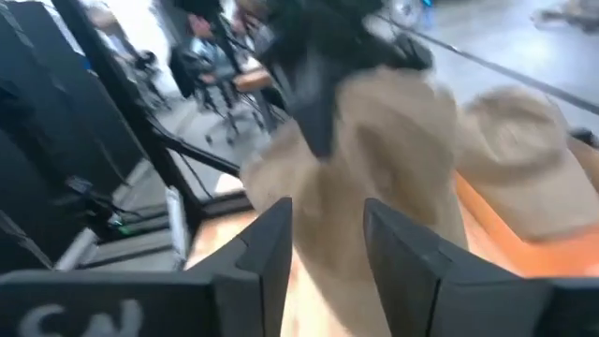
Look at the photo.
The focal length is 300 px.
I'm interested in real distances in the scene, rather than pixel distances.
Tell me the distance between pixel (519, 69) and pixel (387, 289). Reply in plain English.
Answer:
It comes to 341.1 centimetres.
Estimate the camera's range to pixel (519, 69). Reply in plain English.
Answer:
Around 271.3 centimetres.
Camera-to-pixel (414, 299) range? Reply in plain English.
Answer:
That's 6.8 centimetres.
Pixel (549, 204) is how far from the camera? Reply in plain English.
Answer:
It's about 41.3 centimetres away.
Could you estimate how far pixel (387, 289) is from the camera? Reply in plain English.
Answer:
Close to 8.4 centimetres.
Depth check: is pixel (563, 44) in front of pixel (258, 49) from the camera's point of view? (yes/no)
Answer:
No.
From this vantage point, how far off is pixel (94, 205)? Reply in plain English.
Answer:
It's roughly 73.3 centimetres from the lens.
